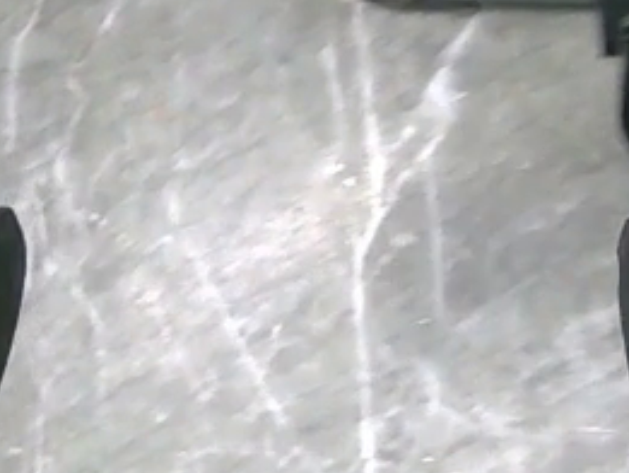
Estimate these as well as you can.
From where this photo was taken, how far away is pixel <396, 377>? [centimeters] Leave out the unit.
39
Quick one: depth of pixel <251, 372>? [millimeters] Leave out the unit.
402
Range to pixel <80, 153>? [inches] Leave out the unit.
16
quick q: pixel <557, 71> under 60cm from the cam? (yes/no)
yes
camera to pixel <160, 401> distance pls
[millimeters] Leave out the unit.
409
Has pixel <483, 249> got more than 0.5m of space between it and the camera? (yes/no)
no
